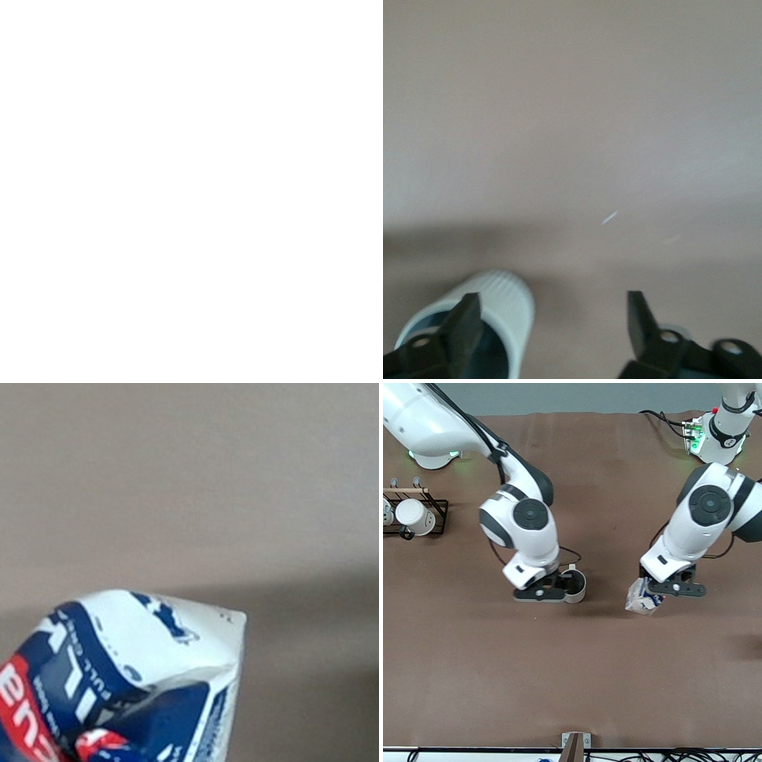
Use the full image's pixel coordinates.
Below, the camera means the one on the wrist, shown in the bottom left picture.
I need the actual distance from pixel [258, 641] to pixel [341, 638], not the on-screen one. Report lengths in inches.
Answer: 1.8 in
What's the distance to the carton seen at [110, 693] from the camera position, in inches?
Answer: 4.9 in
What's the camera depth reading for pixel [123, 608], in inches?
Answer: 5.2 in
How far away from the viewer does pixel [55, 482] sit, in inches?
Answer: 13.6 in
If you measured straight from the carton seen at [110, 693] to pixel [177, 418] with a ruler, what would you get, in inches?
Answer: 10.0 in
